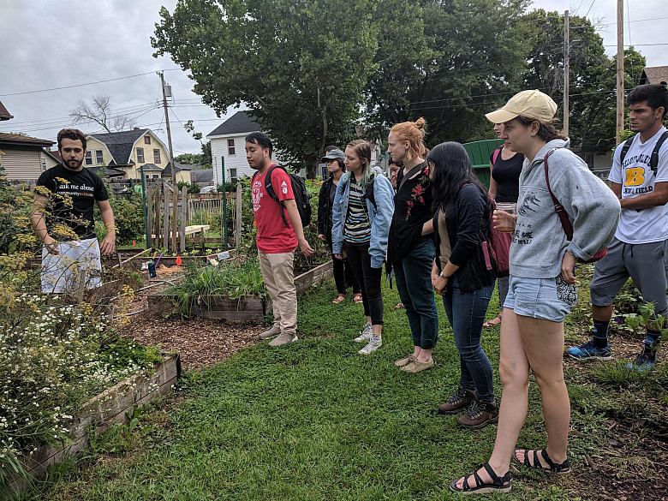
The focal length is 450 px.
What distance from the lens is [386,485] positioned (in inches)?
94.7

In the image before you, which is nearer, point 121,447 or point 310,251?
point 121,447

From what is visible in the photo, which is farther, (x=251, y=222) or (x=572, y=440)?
(x=251, y=222)

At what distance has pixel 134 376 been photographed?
301cm

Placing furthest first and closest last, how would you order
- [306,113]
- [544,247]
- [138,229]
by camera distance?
1. [306,113]
2. [138,229]
3. [544,247]

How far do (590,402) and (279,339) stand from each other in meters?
2.83

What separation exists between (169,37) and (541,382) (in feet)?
98.9

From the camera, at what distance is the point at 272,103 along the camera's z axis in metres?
26.3

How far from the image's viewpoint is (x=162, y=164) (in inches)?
2223

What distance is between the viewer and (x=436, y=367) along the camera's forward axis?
152 inches

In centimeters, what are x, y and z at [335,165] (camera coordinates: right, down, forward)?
(2, -111, 583)

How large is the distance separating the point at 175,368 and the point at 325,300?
9.57 ft

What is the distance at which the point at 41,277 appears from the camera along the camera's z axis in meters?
3.47

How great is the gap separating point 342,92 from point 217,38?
7686 millimetres

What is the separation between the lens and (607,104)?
38.7 m

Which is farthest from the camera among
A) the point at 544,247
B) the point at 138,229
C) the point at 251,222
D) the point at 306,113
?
the point at 306,113

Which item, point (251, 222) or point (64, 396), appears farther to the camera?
point (251, 222)

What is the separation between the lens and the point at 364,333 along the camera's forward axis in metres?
4.75

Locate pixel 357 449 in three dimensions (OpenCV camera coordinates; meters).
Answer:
(0.14, 1.22, 2.74)

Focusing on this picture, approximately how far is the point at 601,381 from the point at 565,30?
2887 centimetres

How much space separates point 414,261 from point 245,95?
2585 centimetres

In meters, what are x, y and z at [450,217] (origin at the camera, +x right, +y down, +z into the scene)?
(0.73, -0.21, 2.83)

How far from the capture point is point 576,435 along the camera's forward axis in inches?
107
